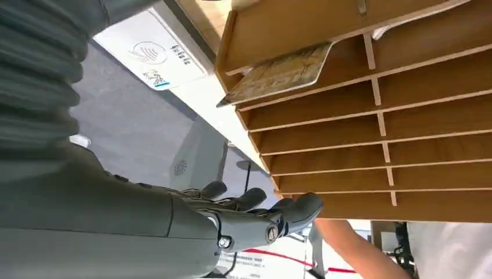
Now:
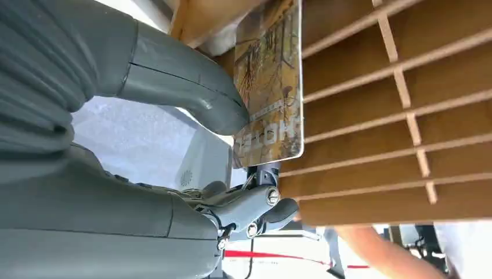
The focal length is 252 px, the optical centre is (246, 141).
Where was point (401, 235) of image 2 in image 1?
[381, 241]
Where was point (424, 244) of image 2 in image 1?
[402, 253]
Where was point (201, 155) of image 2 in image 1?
[196, 146]
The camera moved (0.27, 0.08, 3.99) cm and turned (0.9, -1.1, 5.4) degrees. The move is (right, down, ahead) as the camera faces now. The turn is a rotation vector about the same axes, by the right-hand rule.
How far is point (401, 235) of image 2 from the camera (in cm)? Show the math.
Same point in image 1: (381, 241)
Lens distortion: small
With the camera's turn undone = (381, 241) rotated by (-0.9, 1.1, -5.4) degrees = (397, 233)
Parallax in x = 397 - 401 = -4 px, too small to triangulate
Depth by eye ≈ 195.0 cm
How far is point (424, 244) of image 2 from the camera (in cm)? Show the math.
Same point in image 1: (402, 253)
Lens distortion: small
With the camera's turn undone = (402, 253) rotated by (-0.9, 1.1, -5.4) degrees = (420, 243)
Parallax in x = 420 - 424 = -4 px, too small to triangulate
Depth by eye ≈ 168.1 cm
